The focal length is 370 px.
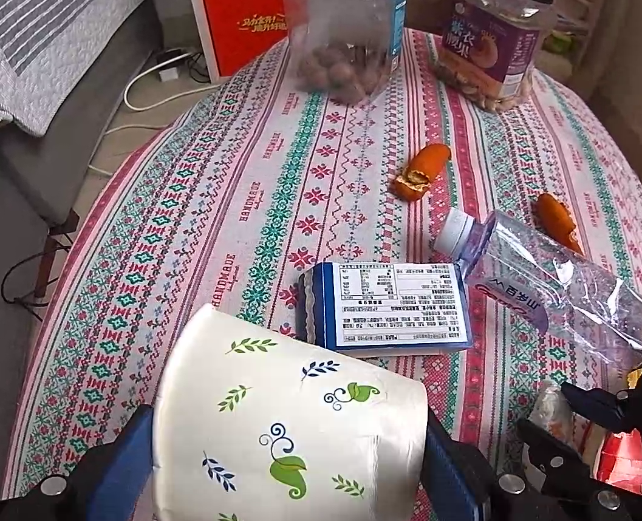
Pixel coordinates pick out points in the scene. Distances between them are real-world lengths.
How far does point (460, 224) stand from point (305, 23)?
22.9 cm

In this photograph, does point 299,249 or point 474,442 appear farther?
point 299,249

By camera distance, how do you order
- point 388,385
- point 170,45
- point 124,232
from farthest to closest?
point 170,45 > point 124,232 > point 388,385

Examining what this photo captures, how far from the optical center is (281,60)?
413 millimetres

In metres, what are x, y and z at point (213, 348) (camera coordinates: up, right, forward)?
(-0.027, -0.033, 0.110)

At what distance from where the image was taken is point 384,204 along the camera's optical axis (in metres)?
0.28

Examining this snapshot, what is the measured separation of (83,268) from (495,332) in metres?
0.31

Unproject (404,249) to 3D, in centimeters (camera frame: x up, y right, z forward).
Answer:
(0.8, 6.0, 26.4)

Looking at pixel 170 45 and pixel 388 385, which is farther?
pixel 170 45

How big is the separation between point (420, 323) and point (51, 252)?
0.64 m

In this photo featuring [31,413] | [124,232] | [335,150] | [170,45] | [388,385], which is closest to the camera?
[388,385]

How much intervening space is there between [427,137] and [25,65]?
59.6 centimetres

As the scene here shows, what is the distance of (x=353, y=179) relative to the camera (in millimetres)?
298

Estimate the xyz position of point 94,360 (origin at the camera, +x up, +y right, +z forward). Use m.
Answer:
(-0.065, -0.154, 0.215)

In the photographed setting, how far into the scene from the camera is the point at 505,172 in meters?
0.32

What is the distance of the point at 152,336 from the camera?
0.745ft

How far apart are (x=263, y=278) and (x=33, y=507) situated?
20.8 centimetres

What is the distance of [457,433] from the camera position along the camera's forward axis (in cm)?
20.0

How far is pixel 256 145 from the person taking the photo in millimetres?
329

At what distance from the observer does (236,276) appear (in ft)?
0.82

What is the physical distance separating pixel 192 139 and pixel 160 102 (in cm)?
59.7

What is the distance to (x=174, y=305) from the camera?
0.785 ft

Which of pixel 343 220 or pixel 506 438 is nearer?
pixel 506 438
